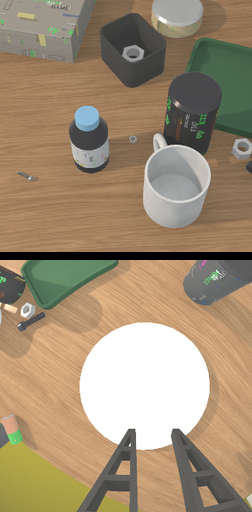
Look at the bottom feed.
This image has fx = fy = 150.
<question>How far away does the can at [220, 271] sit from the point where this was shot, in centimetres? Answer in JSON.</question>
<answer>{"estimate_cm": 11.3}</answer>
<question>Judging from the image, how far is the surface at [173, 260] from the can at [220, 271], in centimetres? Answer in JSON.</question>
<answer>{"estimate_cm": 13.7}</answer>
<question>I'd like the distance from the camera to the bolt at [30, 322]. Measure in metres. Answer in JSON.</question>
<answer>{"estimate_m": 0.228}</answer>
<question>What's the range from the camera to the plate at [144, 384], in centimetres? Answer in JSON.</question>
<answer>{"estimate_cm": 25.0}</answer>
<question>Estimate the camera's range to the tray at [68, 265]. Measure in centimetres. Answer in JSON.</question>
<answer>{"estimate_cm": 21.3}</answer>
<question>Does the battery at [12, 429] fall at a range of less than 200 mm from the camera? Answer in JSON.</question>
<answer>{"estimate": false}</answer>
